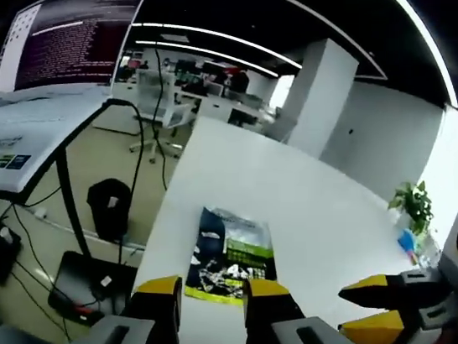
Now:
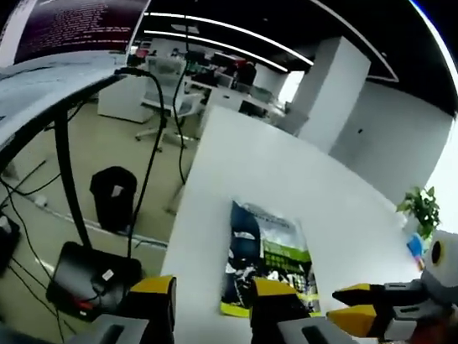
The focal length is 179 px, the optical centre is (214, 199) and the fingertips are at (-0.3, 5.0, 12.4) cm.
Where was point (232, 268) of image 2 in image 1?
[197, 261]
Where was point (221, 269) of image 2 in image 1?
[188, 262]
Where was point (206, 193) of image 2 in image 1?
[184, 201]
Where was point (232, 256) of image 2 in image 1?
[198, 251]
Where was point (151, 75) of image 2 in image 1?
[132, 105]
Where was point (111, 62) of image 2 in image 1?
[99, 93]
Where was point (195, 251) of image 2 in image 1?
[168, 248]
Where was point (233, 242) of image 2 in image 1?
[200, 241]
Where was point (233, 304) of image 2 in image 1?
[196, 288]
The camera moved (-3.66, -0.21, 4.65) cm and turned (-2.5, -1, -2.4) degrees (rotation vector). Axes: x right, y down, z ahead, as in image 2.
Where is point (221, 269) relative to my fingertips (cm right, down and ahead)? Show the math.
Same point in image 1: (188, 262)
Lens distortion: small
With the camera's turn undone = (188, 262) rotated by (2.5, 1, 2.4) degrees = (189, 252)
Disparity in x = 189 - 221 = -32 px
Pixels from centre = 189 - 214 = -25 px
Depth = (focal length * move right - pixels from centre * move ahead) / disparity = (179 * (-3.66) - (-25) * 4.65) / (-32) = (-655.14 - (-116.25)) / (-32) = -538.89 / (-32) = 16.8 cm
Right of the camera ~ 0.6 cm
Down from the camera ~ 7.0 cm
Offset = (right, down, depth) - fingertips = (0.6, 7.0, 16.8) - (-0.3, 5.0, 12.4) = (0.9, 2.0, 4.4) cm
Between the fingers? no
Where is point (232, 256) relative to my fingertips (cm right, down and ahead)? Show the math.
Same point in image 1: (198, 251)
Lens distortion: small
With the camera's turn undone = (198, 251) rotated by (2.5, 1, 2.4) degrees = (199, 242)
Disparity in x = 199 - 232 = -33 px
Pixels from centre = 199 - 214 = -15 px
Depth = (focal length * move right - pixels from centre * move ahead) / disparity = (179 * (-3.66) - (-15) * 4.65) / (-33) = (-655.14 - (-69.75)) / (-33) = -585.39 / (-33) = 17.7 cm
Right of the camera ~ 1.9 cm
Down from the camera ~ 5.9 cm
Offset = (right, down, depth) - fingertips = (1.9, 5.9, 17.7) - (-0.3, 5.0, 12.4) = (2.2, 0.9, 5.3) cm
Between the fingers? no
